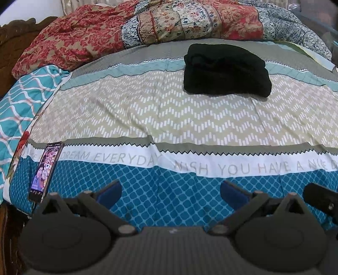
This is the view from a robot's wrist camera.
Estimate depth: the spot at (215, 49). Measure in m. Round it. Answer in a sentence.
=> The z-distance from the camera to the spot at (215, 49) is 0.34 m.
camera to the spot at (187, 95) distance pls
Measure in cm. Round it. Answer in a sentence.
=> The spot at (187, 95) lies at roughly 35 cm from the camera.
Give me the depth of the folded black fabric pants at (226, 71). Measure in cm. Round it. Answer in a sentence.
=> Relative to the camera, the folded black fabric pants at (226, 71) sits at a depth of 31 cm.
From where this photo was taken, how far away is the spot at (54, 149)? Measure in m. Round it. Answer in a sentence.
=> The depth of the spot at (54, 149) is 0.31 m.
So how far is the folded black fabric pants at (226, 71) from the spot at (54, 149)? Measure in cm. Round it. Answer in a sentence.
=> The 3D distance between the folded black fabric pants at (226, 71) and the spot at (54, 149) comes to 45 cm.
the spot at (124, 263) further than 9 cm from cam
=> no
